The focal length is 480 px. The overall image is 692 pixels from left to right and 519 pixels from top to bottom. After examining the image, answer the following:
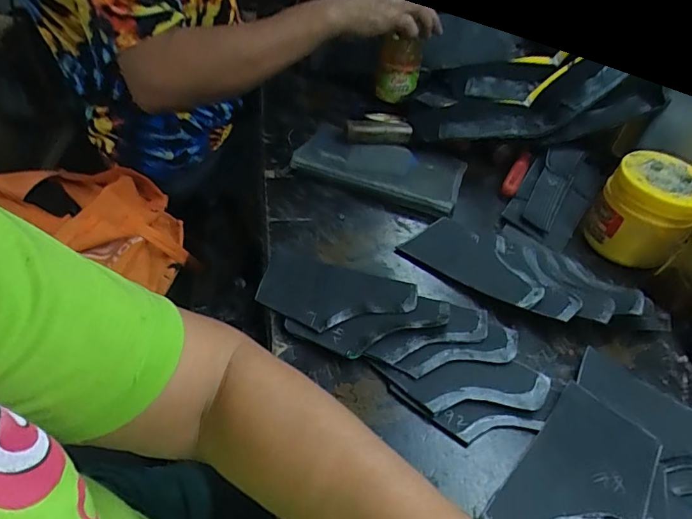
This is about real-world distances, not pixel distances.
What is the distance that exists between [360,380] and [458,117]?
0.35m

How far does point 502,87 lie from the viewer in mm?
636

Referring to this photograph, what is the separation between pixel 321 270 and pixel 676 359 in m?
0.34

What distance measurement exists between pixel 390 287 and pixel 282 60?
35.4 centimetres

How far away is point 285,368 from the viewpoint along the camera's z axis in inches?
11.56

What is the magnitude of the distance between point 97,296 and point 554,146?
0.54m

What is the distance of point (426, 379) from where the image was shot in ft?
1.29

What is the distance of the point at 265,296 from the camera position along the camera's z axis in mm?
442

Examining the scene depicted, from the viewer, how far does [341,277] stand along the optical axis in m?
0.47

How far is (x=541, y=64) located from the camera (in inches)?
25.16

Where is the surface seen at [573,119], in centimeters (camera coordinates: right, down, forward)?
(27.3, -16.8, 57.9)

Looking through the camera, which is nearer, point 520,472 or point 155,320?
point 155,320

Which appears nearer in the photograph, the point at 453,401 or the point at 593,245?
the point at 453,401

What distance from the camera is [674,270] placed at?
0.47 meters

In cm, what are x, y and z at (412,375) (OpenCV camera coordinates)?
(5.4, 9.5, 39.4)

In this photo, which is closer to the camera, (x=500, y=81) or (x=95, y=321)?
(x=95, y=321)

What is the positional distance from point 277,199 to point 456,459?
14.08 inches

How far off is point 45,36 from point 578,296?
84.1 cm

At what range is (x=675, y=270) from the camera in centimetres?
46.7

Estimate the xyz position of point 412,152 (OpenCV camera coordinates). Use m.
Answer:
(0.083, -0.134, 0.605)

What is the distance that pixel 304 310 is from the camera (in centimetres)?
42.9

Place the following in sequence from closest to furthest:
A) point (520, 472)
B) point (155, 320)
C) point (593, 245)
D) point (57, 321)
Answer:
point (57, 321) < point (155, 320) < point (520, 472) < point (593, 245)

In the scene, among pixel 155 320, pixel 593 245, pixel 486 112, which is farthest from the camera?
pixel 486 112
